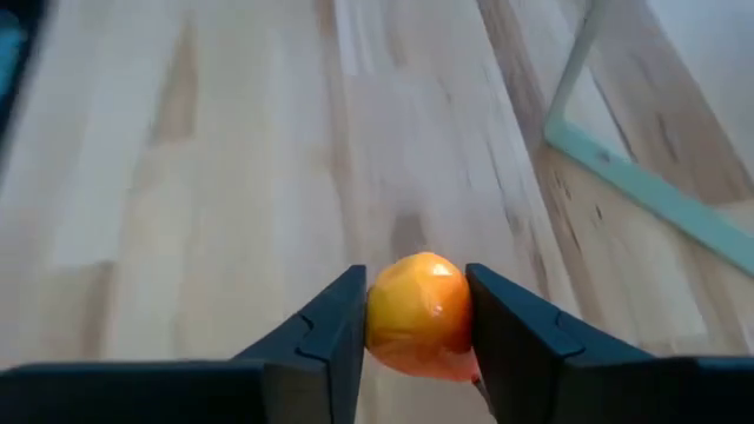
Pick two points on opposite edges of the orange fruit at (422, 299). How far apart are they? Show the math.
True size ≈ 3.0 cm
Edges: (422, 253), (422, 376)
Apparent size = 376 - 253 = 123 px
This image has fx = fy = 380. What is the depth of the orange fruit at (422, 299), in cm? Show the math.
Distance = focal length · true size / apparent size = 380 · 3.0 / 123 = 9.3 cm
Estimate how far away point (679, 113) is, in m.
0.18
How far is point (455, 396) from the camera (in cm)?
15.2
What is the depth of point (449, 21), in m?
0.23
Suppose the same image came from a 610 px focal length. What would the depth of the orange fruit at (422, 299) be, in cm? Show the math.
Distance = focal length · true size / apparent size = 610 · 3.0 / 123 = 14.9 cm
